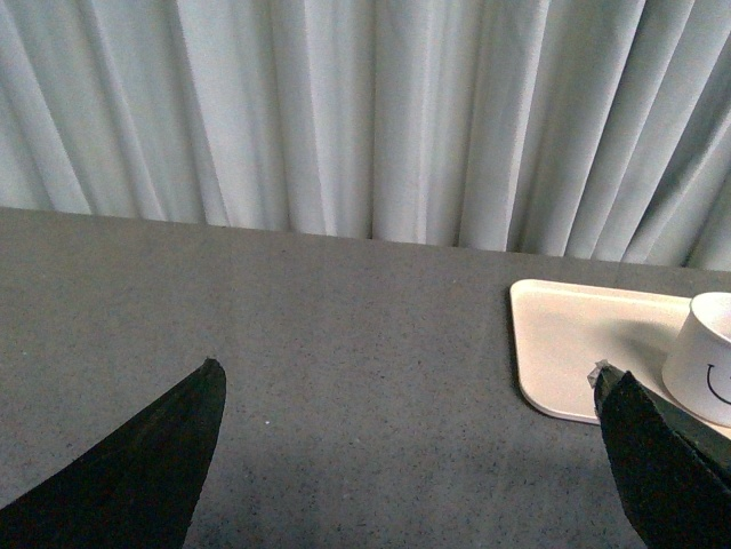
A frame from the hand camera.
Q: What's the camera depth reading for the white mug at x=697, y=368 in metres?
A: 0.383 metres.
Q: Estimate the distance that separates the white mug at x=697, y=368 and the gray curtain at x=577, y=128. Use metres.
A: About 0.321 metres.
